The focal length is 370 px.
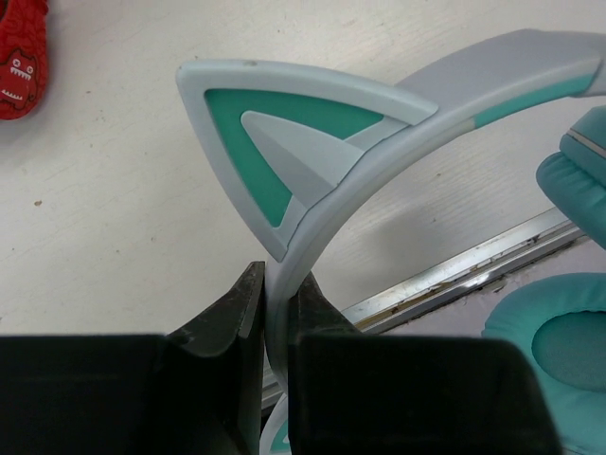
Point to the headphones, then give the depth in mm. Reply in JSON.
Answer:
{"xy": [313, 142], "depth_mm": 82}

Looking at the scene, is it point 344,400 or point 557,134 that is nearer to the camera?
point 344,400

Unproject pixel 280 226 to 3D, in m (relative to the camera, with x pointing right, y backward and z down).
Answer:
(-0.004, -0.095, -0.001)

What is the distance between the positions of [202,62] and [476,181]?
0.291 meters

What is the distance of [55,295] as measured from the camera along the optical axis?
0.335 meters

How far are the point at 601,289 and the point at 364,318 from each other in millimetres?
195

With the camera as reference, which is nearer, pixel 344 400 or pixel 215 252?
pixel 344 400

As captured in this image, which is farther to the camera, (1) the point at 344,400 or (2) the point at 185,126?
(2) the point at 185,126

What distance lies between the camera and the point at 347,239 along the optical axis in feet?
1.049

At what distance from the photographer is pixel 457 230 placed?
316mm

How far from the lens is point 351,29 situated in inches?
11.50

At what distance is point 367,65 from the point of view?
296 mm

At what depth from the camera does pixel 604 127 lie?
10.0 centimetres

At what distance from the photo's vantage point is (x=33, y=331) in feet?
1.120

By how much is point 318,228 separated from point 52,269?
330 mm

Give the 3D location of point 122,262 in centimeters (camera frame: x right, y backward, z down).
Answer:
(-15.4, -32.8, 2.8)

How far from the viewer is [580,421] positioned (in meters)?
0.140

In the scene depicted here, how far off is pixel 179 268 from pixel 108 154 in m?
0.114
